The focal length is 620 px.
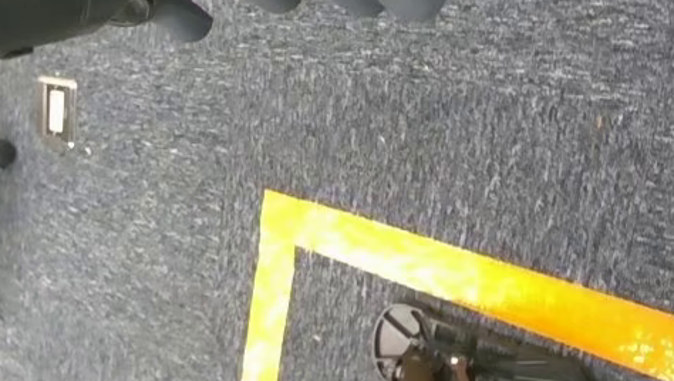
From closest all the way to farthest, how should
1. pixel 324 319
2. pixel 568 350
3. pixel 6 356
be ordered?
pixel 568 350 < pixel 324 319 < pixel 6 356

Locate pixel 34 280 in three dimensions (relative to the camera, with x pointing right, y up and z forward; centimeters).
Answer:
(-61.3, -18.4, 119.5)

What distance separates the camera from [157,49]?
92.1 centimetres

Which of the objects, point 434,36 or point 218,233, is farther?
point 218,233

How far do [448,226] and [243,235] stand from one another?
314 mm

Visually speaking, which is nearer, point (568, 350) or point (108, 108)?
point (568, 350)

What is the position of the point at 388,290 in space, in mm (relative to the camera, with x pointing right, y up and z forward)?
(61, -121, 756)

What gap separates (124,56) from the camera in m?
0.965

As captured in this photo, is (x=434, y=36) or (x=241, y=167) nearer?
(x=434, y=36)

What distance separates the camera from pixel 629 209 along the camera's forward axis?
0.605 metres

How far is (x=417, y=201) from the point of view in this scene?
71.6 cm

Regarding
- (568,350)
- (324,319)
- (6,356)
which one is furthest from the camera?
(6,356)

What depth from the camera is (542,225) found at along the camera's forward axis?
0.645 meters

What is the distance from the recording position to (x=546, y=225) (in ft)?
2.109

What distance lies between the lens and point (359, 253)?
2.522 feet

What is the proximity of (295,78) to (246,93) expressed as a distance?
8.6 centimetres

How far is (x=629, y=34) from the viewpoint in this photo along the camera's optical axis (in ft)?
1.929

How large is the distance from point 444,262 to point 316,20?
331mm

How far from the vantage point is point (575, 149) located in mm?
622

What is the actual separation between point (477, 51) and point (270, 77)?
0.923ft

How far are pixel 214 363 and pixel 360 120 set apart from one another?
463 millimetres

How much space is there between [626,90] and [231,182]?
51.5cm

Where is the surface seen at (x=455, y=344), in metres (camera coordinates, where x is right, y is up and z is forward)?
(0.129, -0.170, 0.696)
